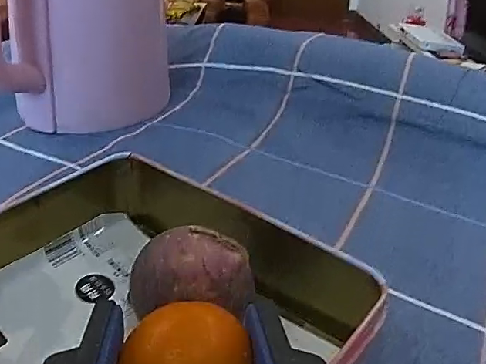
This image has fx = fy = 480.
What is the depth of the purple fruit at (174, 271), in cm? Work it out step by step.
Actual size ≈ 4.5 cm
Edges: (131, 271), (253, 273)
Size in pixels = √((253 - 131)² + (273 - 271)²) = 122 px
Depth = focal length × actual size / size in pixels = 480 × 4.5 / 122 = 17.7 cm
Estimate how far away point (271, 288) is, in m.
0.201
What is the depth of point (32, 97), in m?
0.355
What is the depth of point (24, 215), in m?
0.206
